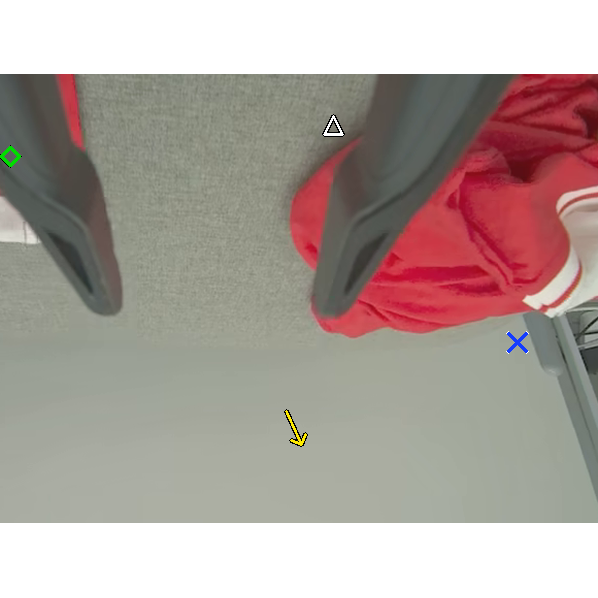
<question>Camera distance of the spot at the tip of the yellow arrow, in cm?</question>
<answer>72.6</answer>
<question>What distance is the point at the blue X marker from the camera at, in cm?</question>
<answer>96.1</answer>
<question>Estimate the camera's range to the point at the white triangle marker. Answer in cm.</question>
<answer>24.6</answer>
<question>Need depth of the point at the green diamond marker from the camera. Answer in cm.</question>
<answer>6.4</answer>
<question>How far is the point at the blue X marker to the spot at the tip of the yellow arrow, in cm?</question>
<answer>46.0</answer>
